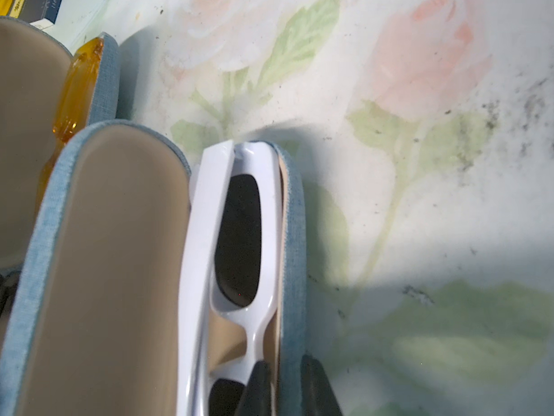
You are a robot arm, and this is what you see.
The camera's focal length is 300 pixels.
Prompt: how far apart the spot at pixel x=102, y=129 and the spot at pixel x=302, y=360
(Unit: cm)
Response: It comes to 9.6 cm.

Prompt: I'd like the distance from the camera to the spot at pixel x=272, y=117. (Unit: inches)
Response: Around 6.0 in.

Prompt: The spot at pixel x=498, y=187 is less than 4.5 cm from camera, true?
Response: No

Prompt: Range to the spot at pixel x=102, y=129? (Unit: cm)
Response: 10.3 cm from the camera.

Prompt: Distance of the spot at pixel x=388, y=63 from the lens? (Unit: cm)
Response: The spot at pixel x=388, y=63 sits about 12.5 cm away.

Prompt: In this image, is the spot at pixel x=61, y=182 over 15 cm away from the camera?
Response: No

